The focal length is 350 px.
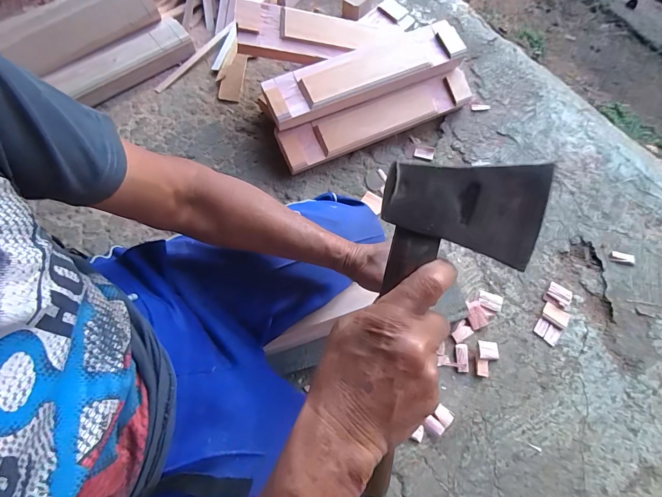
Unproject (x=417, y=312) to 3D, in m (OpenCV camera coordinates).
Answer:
(0.060, 0.044, 0.242)

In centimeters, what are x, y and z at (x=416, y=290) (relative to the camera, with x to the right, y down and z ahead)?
(5.9, 2.9, 24.1)

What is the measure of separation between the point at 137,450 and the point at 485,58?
3.851 feet

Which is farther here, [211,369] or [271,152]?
[271,152]

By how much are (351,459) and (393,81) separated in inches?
32.28

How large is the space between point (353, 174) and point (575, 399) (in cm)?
67.1

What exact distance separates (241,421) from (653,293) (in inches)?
35.09

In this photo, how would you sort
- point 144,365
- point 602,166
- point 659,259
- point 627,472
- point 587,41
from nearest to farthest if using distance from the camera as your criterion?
point 144,365 < point 627,472 < point 659,259 < point 602,166 < point 587,41

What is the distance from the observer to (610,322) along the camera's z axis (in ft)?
2.453

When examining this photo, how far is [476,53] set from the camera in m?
1.005

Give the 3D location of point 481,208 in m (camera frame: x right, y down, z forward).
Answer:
(0.108, -0.029, 0.251)

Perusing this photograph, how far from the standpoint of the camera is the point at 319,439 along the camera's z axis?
0.231 m

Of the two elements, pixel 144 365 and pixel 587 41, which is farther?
pixel 587 41

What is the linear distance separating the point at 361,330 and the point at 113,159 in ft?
0.827

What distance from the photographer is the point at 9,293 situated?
0.676 feet

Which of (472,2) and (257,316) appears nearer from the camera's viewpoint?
(257,316)

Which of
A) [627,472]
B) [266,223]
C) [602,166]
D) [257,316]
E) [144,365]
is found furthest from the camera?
[602,166]

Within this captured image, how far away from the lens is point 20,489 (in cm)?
21.4

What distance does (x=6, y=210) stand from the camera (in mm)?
228

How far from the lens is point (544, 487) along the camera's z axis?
638 mm

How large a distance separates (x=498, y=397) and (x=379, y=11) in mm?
1017

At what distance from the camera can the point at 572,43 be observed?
1178mm

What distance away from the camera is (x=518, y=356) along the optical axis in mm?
724
